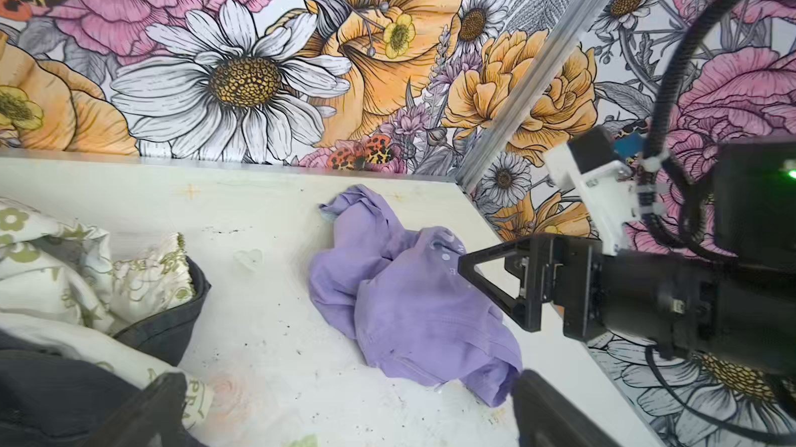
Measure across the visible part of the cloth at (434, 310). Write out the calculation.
Actual size: about 26.8 cm
Endpoints: (320, 252), (520, 355)
Size in the image = sqrt((520 - 320)^2 + (355 - 252)^2) = 225 px
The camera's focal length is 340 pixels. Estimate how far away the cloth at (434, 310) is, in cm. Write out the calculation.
Distance = focal length * actual size / size in the image = 340 * 26.8 / 225 = 40.5 cm
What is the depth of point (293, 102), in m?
0.562
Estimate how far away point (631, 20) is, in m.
0.579
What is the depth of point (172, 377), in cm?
8.6
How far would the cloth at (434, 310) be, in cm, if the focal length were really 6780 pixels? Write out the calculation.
Distance = focal length * actual size / size in the image = 6780 * 26.8 / 225 = 807.6 cm
